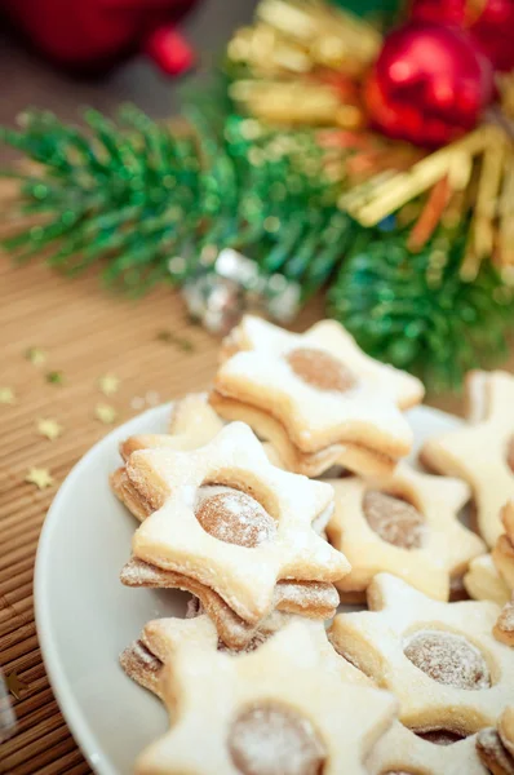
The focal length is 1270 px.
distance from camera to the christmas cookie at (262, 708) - 28.4cm
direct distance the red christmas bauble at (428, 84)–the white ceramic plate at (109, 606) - 22.9cm
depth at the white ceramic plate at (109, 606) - 31.8cm
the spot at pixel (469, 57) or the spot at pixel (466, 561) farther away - The spot at pixel (469, 57)
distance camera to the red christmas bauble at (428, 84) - 44.7cm
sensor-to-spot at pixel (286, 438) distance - 36.6cm
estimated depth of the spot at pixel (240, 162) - 47.5cm
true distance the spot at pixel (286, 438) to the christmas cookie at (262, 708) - 10.0cm
